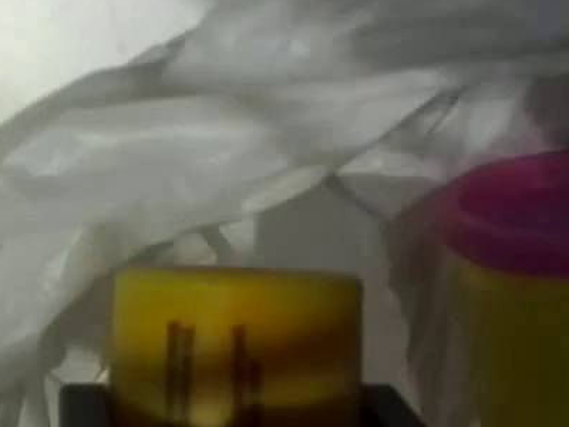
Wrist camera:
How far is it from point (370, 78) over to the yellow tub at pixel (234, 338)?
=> 4.7 cm.
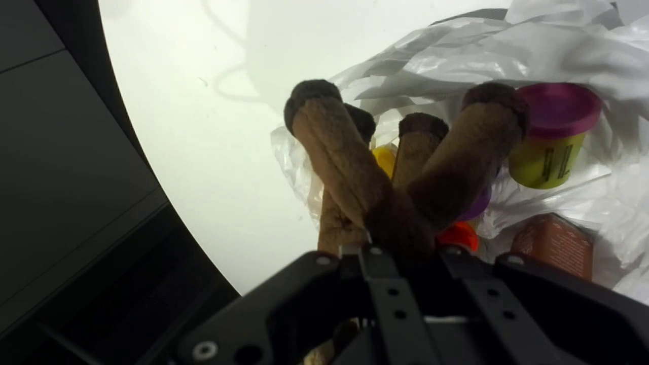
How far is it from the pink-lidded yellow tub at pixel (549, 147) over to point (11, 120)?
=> 196.4 cm.
